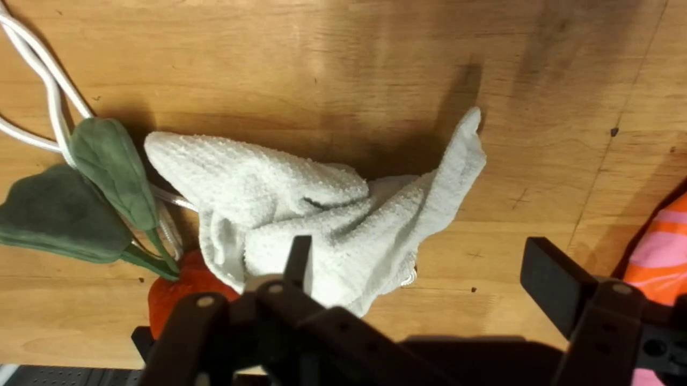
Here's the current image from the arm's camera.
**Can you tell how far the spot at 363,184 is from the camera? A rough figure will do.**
around 23 cm

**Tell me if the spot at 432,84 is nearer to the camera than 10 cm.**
no

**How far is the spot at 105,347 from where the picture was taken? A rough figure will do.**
around 43 cm

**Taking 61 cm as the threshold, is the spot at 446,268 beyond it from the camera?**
no

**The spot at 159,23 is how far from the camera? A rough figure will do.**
around 23 cm

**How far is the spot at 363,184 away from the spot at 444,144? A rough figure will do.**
around 7 cm

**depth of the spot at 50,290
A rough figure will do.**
around 38 cm

